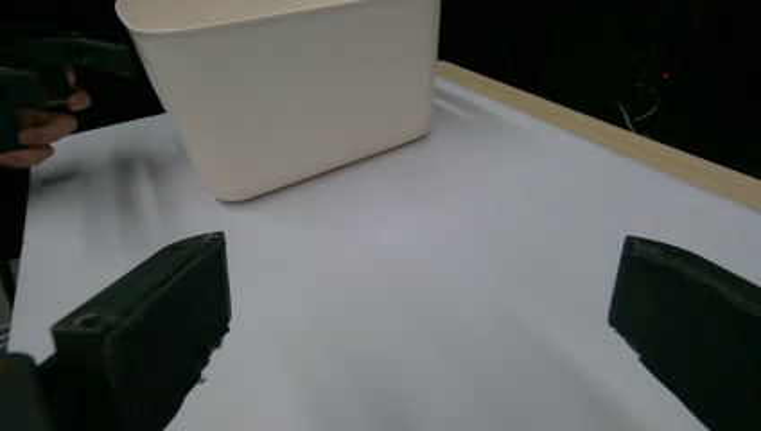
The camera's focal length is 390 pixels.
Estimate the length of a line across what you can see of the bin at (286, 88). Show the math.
Actual span ≈ 24.1 cm
Edges: (160, 100), (433, 100)
Span in pixels = 433 − 160 = 273 px
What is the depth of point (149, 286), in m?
0.07
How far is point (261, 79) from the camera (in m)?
0.29
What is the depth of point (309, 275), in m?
0.28
